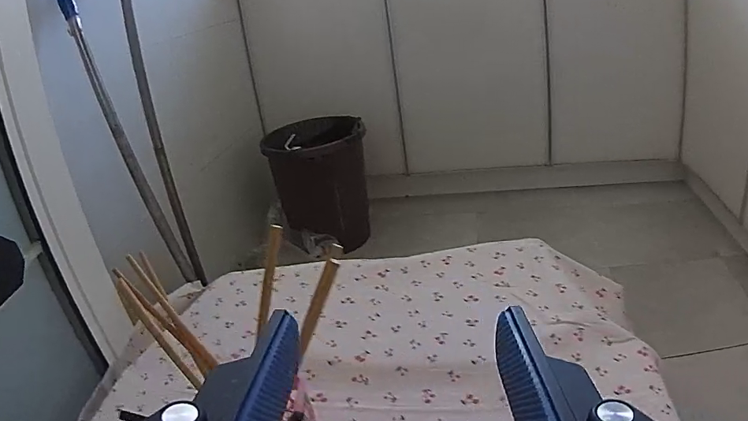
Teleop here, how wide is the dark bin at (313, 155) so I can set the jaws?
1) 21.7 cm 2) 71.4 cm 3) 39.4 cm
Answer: 1)
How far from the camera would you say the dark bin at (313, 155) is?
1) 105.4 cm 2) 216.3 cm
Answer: 1)
